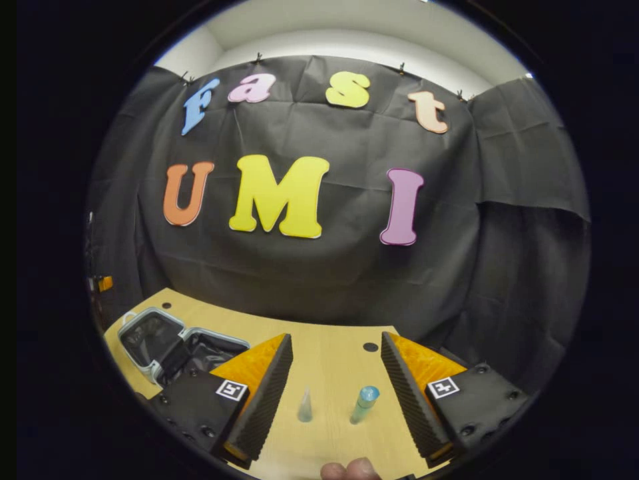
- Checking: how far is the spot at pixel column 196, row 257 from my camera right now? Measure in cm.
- Somewhere near 84.8cm.
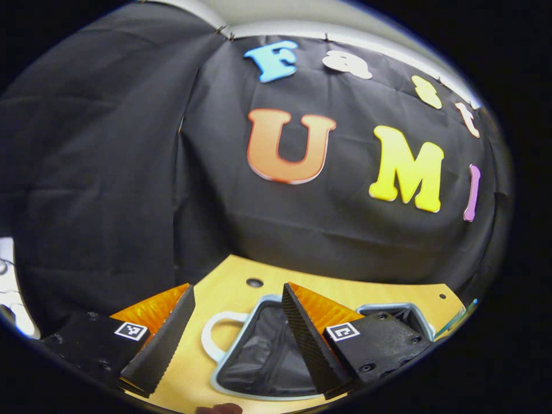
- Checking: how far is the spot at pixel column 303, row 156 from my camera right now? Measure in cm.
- Somewhere near 56.8cm.
